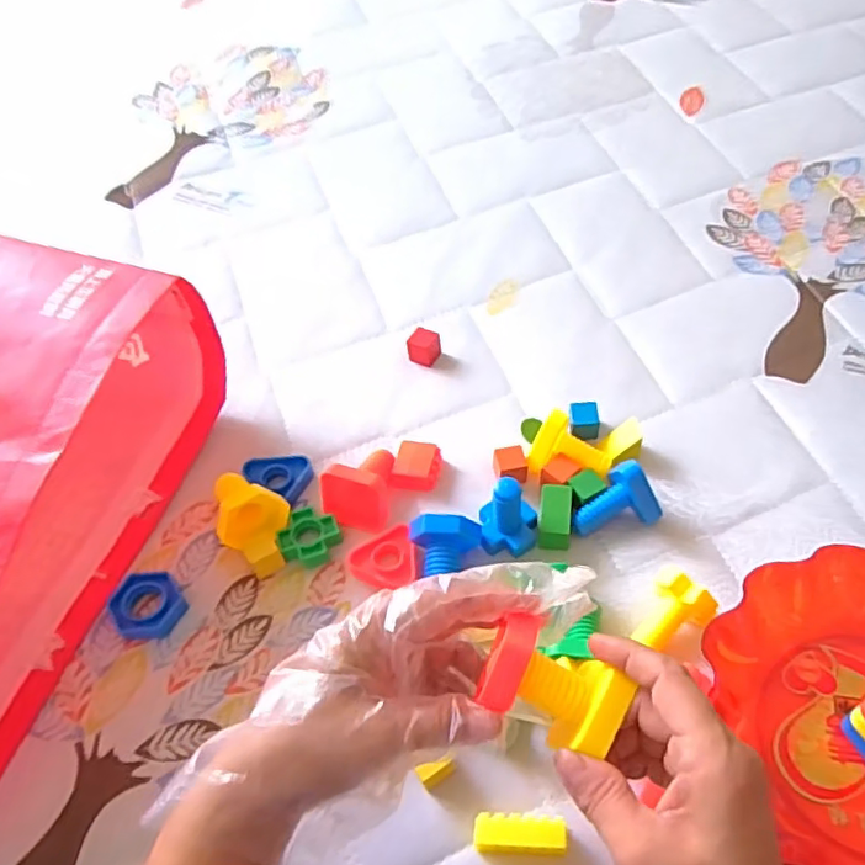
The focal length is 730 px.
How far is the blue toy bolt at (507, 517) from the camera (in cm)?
47.3
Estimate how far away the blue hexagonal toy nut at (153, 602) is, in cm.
46.4
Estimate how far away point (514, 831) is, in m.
0.382
